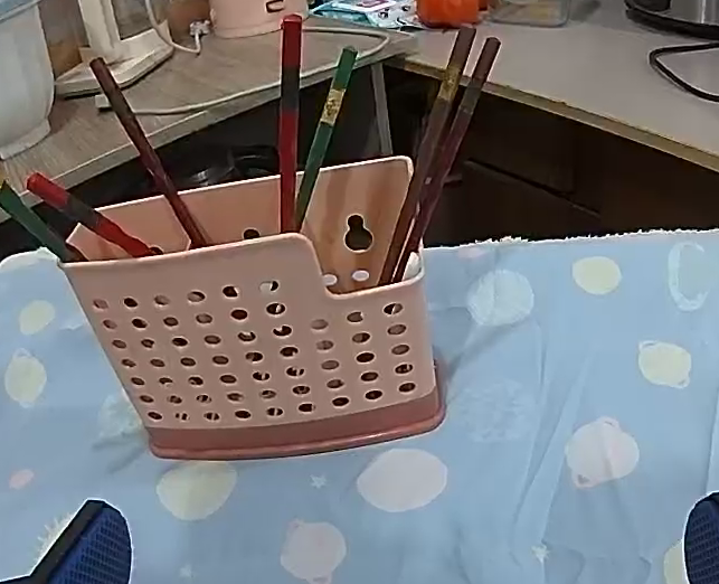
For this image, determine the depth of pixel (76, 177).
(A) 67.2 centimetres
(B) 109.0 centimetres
(A) 67.2 centimetres
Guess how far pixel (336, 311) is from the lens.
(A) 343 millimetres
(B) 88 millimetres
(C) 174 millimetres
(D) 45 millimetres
(A) 343 millimetres
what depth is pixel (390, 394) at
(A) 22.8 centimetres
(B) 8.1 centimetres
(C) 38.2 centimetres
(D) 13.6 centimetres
(C) 38.2 centimetres
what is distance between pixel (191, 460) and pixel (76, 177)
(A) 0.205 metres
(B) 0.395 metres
(B) 0.395 metres
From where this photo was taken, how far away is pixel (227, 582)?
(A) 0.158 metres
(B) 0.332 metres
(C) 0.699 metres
(B) 0.332 metres
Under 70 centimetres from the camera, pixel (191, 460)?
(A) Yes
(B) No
(A) Yes
